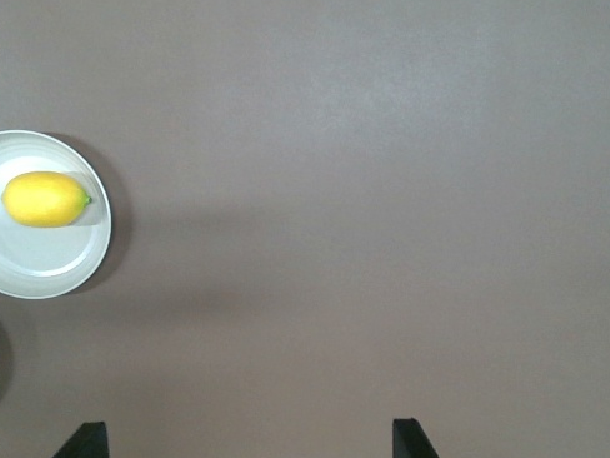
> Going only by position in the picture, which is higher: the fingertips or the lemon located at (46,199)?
the lemon located at (46,199)
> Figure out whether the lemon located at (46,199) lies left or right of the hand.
left
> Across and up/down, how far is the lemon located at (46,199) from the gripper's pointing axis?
9.4 in to the left, then 2.9 in up
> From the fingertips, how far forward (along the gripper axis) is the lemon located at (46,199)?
14.3 in
